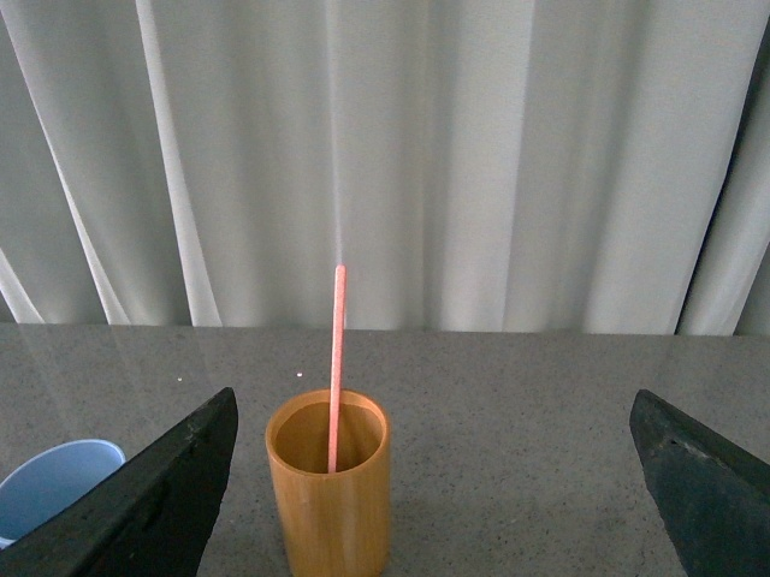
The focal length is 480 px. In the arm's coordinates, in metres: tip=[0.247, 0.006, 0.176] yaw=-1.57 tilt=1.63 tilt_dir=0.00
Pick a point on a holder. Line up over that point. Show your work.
Holder: at (330, 492)
Spot straight below the gripper: below the image
Error right in the image ≈ -0.046 m
Error up in the image ≈ 0.123 m
Image right, in the arm's axes = (cos(yaw), sin(yaw)) = (cos(-1.57), sin(-1.57)) = (0.001, -1.000)
Image up, in the arm's axes = (-sin(yaw), cos(yaw)) = (1.000, 0.001)
Move = error right * image right + error up * image up = -0.046 * (0.001, -1.000) + 0.123 * (1.000, 0.001) = (0.123, 0.046) m
Goal = tip + move = (0.247, 0.006) + (0.123, 0.046) = (0.370, 0.052) m
Length of the move = sqrt(0.123^2 + 0.046^2) = 0.131 m
Lined up before the move (within 0.02 m)? 0.131 >= 0.02, so no
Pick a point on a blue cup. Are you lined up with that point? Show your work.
Blue cup: at (54, 487)
Spot straight below the gripper: below the image
Error right in the image ≈ -0.248 m
Error up in the image ≈ 0.158 m
Image right, in the arm's axes = (cos(yaw), sin(yaw)) = (cos(-1.57), sin(-1.57)) = (0.001, -1.000)
Image up, in the arm's axes = (-sin(yaw), cos(yaw)) = (1.000, 0.001)
Move = error right * image right + error up * image up = -0.248 * (0.001, -1.000) + 0.158 * (1.000, 0.001) = (0.158, 0.248) m
Goal = tip + move = (0.247, 0.006) + (0.158, 0.248) = (0.405, 0.254) m
Length of the move = sqrt(0.158^2 + 0.248^2) = 0.294 m
Lined up (within 0.02 m)? 0.294 >= 0.02, so no
